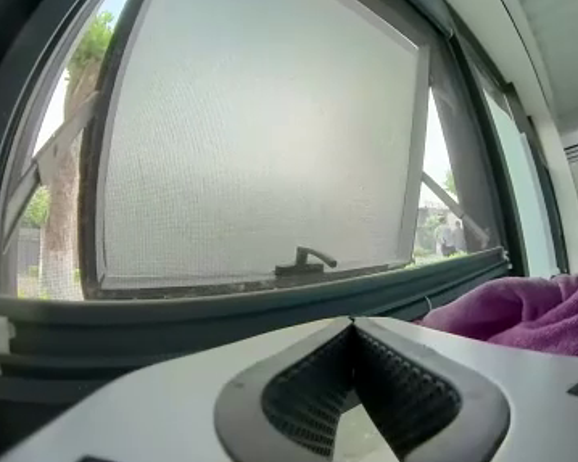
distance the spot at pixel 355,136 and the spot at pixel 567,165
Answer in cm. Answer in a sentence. Measured in 3D, the distance from the spot at pixel 355,136 to the spot at pixel 567,165 is 296.3 cm.
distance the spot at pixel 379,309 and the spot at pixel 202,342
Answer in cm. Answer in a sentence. Measured in 3D, the distance from the spot at pixel 379,309 to the spot at pixel 202,342 is 16.2 cm.
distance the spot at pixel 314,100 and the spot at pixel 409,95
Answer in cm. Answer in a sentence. Measured in 3D, the distance from the spot at pixel 314,100 to the spot at pixel 409,95 is 36.8 cm.
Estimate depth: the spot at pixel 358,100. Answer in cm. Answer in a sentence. From where the picture was taken, the spot at pixel 358,100 is about 53.7 cm away.
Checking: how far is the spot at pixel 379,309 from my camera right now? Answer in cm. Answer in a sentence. Measured from the camera, the spot at pixel 379,309 is 22.9 cm away.
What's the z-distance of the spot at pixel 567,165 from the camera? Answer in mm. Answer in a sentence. The spot at pixel 567,165 appears at a camera distance of 1482 mm.
